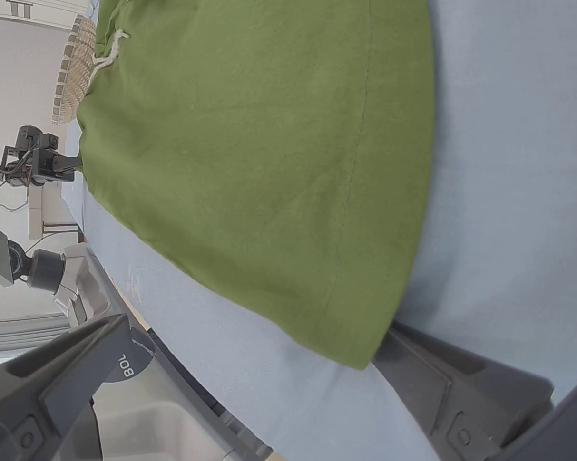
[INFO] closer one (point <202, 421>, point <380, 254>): Point <380, 254>
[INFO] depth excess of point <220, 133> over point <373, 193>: 4.1 cm
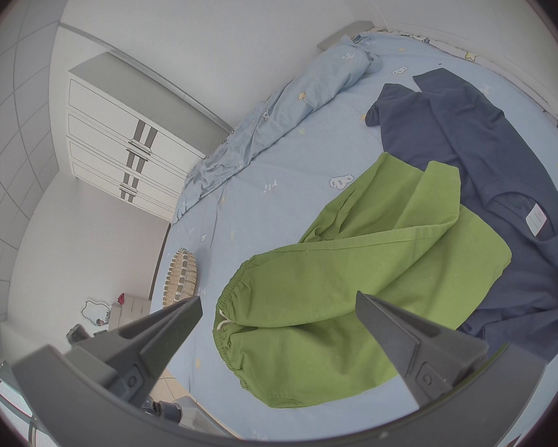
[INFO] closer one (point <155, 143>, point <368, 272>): Point <368, 272>
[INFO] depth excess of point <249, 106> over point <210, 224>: 66.9 cm
